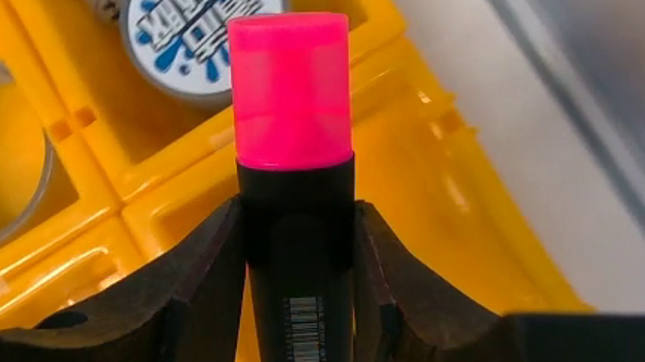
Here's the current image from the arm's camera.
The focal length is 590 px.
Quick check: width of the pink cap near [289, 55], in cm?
approx. 2.5 cm
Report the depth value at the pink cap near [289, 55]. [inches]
approx. 4.7 in
